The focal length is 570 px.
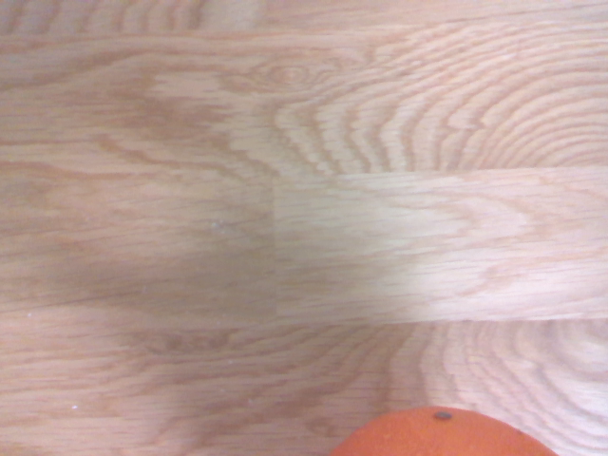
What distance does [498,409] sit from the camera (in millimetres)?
198

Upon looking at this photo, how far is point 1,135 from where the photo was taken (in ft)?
0.651
